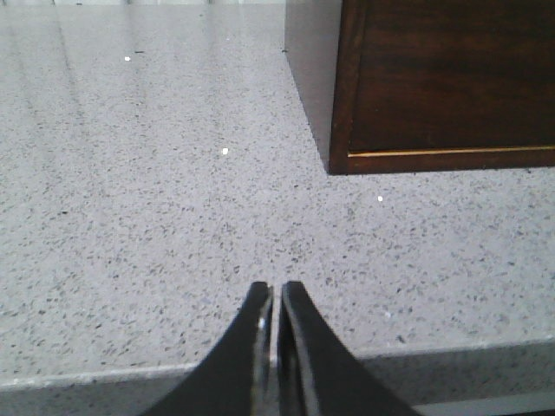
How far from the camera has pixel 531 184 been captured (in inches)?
9.84

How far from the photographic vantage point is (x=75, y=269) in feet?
0.630

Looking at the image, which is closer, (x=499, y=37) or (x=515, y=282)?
(x=515, y=282)

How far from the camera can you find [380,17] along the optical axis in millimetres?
209

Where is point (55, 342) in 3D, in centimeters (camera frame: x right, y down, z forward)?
(-8.3, 5.7, 16.1)

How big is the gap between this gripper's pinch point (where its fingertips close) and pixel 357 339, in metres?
0.061

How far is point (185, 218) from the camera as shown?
0.729 feet

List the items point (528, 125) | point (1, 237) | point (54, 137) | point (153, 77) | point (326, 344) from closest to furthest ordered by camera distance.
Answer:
point (326, 344) < point (1, 237) < point (528, 125) < point (54, 137) < point (153, 77)

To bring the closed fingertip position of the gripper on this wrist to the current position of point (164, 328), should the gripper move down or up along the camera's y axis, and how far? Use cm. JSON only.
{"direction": "down", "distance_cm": 2.0}

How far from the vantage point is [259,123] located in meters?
0.316

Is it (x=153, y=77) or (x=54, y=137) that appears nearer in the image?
(x=54, y=137)

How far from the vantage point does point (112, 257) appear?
198mm

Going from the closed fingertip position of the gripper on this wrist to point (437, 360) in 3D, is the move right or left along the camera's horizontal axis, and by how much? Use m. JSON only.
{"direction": "right", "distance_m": 0.060}

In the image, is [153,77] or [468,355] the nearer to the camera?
[468,355]

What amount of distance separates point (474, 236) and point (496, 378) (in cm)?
6.8

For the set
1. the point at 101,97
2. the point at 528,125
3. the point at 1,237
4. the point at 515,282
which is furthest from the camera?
the point at 101,97

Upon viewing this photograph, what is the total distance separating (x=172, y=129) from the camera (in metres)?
0.307

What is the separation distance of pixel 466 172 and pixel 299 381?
0.715 feet

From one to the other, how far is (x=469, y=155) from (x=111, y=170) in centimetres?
21.5

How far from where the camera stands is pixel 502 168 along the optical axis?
0.263 metres

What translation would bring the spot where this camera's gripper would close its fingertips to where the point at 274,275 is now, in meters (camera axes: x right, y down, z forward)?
(-0.001, 0.005, 0.074)

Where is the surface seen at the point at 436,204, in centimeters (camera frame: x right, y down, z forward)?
(8.6, 0.8, 23.3)

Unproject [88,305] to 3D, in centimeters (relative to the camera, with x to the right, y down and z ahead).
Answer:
(-7.7, 4.7, 17.5)

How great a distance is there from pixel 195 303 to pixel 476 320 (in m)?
0.113

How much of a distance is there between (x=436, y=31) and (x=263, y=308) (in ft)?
0.591

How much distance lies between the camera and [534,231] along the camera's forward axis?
0.215m
